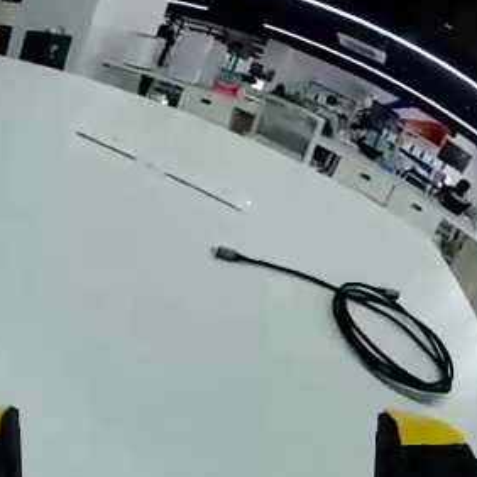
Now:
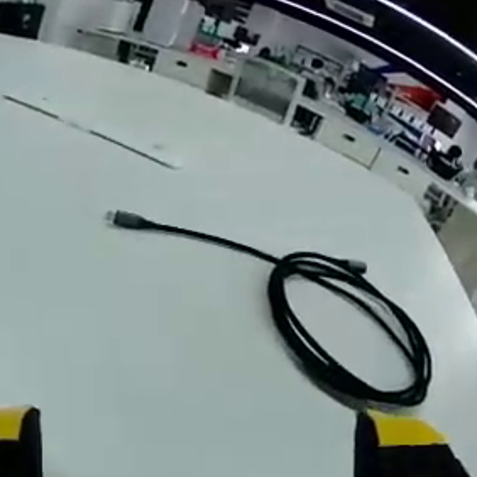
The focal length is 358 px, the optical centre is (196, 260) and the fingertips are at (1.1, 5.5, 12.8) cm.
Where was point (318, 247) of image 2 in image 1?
[361, 279]
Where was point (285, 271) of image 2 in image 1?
[345, 297]
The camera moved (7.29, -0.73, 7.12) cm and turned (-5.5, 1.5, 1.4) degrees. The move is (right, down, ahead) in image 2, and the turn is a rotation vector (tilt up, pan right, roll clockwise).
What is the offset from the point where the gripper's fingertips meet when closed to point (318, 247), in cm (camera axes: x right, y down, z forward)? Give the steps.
Match in image 1: (361, 279)
Lens distortion: too large to triangulate
Depth by eye ≈ 35.5 cm
Right of the camera ≈ 12.7 cm
Down from the camera ≈ -1.3 cm
From the fingertips = (right, down, depth) - fingertips = (12.7, -1.3, 35.5) - (1.1, 5.5, 12.8) = (11.6, -6.8, 22.7) cm
Between the fingers? no
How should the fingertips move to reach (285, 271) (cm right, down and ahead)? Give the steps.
Match in image 1: (345, 297)
Lens distortion: too large to triangulate
Depth by eye ≈ 27.4 cm
Right of the camera = (x - centre x) × depth / focal length = (285 - 196) × 27.4 / 358 = 6.8 cm
Down from the camera = (y - centre y) × depth / focal length = (271 - 260) × 27.4 / 358 = 0.8 cm
From the fingertips = (right, down, depth) - fingertips = (6.8, 0.8, 27.4) - (1.1, 5.5, 12.8) = (5.7, -4.7, 14.6) cm
Between the fingers? no
